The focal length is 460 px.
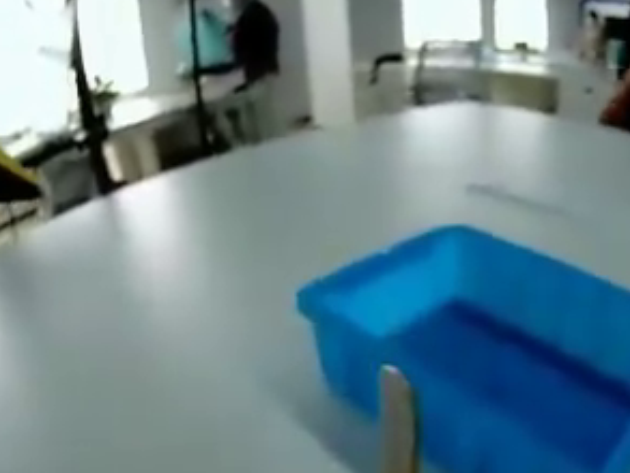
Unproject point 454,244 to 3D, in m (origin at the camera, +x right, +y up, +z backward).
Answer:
(0.088, -0.004, -0.278)

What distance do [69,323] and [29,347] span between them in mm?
43

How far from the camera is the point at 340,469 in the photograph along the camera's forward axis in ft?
0.610

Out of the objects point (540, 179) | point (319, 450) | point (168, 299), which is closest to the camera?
point (319, 450)

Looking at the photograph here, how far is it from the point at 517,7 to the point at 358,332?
5741 millimetres

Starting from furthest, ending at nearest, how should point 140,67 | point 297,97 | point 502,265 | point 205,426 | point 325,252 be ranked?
point 297,97 > point 140,67 > point 325,252 > point 502,265 > point 205,426

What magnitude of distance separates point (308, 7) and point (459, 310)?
12.574 ft

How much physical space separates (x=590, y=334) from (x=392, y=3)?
3.916 metres

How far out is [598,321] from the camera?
0.203m

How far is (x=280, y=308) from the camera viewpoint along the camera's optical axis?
0.318 metres

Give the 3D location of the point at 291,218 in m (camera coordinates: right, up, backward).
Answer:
(-0.025, 0.019, -0.473)

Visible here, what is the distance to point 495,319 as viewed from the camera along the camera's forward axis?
0.263m

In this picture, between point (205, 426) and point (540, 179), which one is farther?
point (540, 179)

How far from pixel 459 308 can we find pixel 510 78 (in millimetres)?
2953

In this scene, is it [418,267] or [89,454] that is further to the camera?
[418,267]

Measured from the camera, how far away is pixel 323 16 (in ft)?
11.320

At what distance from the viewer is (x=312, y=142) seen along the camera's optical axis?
80.4 cm

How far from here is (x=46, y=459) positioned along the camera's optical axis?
209 mm

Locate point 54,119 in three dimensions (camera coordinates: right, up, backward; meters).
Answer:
(-0.510, 0.242, -0.764)

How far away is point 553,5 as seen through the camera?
4.543 m

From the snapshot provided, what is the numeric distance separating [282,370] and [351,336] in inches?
2.89

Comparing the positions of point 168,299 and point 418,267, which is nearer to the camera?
point 418,267

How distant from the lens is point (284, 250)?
0.405m
